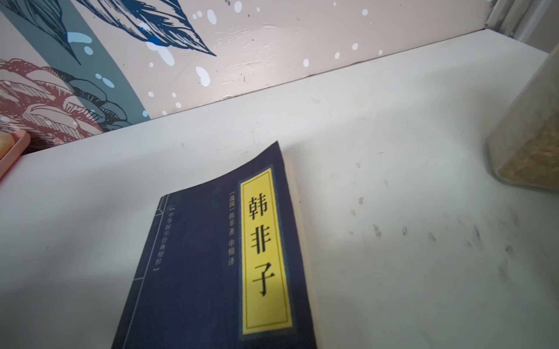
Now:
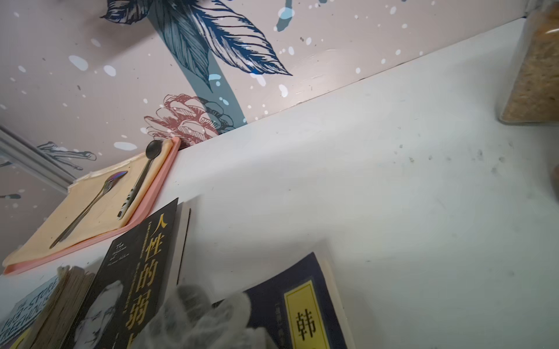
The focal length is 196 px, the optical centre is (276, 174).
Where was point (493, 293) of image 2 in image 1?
out of view
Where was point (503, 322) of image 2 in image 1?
out of view
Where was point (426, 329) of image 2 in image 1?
out of view
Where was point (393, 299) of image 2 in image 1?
out of view
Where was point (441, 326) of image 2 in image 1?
out of view
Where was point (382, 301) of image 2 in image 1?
out of view
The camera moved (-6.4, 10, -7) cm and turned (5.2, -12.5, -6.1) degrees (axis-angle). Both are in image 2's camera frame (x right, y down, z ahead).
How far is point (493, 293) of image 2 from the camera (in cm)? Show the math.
Same point in image 1: out of view, so can't triangulate
Estimated depth ≈ 12.9 cm
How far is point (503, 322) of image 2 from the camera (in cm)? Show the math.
Same point in image 1: out of view, so can't triangulate
Estimated depth ≈ 12.4 cm
